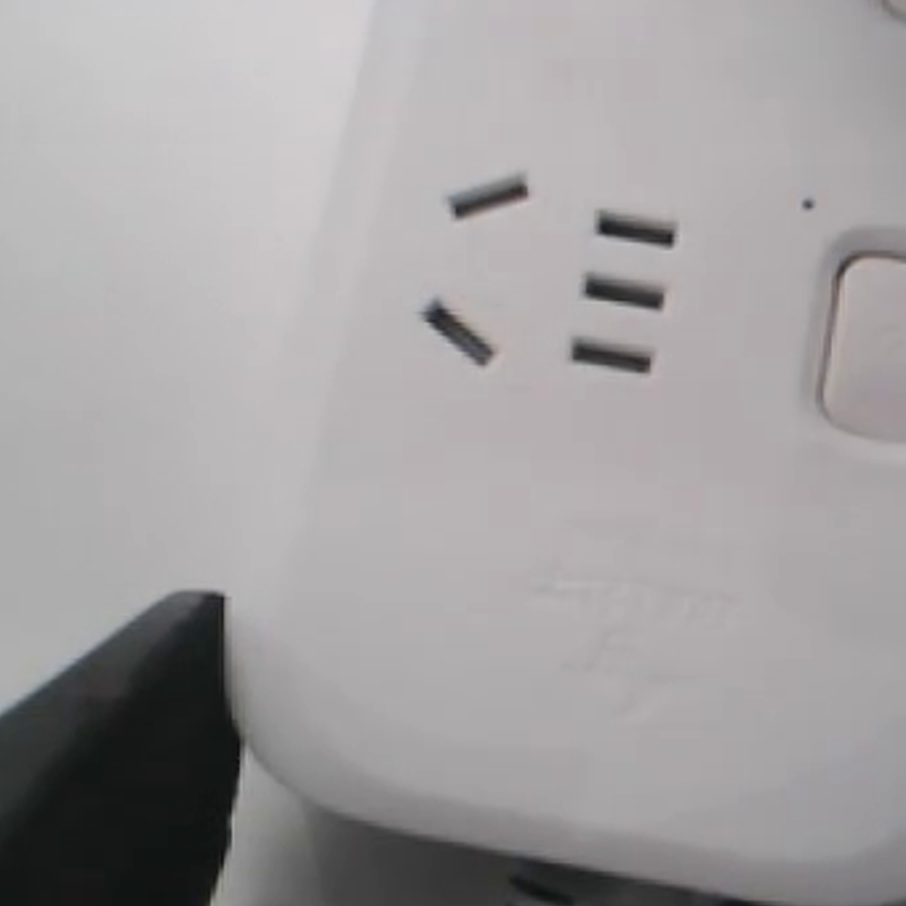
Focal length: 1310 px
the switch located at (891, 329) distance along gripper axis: 7 mm
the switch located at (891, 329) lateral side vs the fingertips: right
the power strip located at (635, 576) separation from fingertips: 20 mm
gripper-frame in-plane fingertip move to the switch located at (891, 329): right: 23 mm, then up: 36 mm
